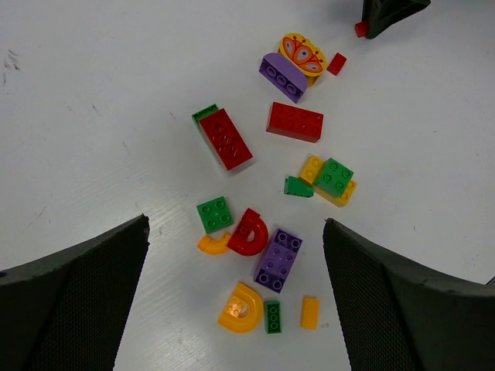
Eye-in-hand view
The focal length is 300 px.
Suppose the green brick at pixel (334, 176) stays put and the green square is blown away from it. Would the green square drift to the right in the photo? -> No.
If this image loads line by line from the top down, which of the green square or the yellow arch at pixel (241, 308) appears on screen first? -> The green square.
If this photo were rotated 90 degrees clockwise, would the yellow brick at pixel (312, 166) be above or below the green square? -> Below.
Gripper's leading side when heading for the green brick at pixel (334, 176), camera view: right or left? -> Right.
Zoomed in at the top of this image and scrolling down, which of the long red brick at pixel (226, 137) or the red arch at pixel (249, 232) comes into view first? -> The long red brick.
